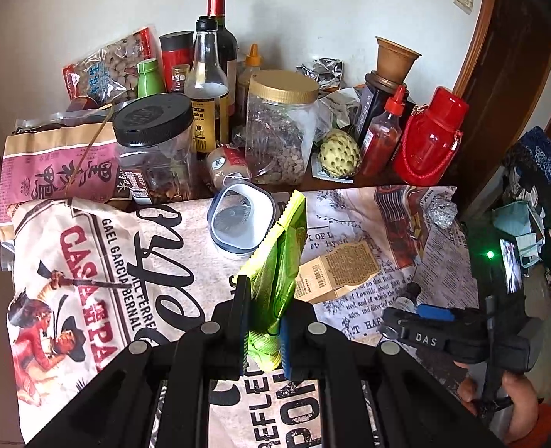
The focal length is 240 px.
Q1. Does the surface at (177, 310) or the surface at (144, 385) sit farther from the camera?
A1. the surface at (177, 310)

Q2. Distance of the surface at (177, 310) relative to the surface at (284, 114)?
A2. 9.9 inches

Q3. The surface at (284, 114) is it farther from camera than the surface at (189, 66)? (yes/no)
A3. no

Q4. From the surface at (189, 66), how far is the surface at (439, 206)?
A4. 18.7 inches

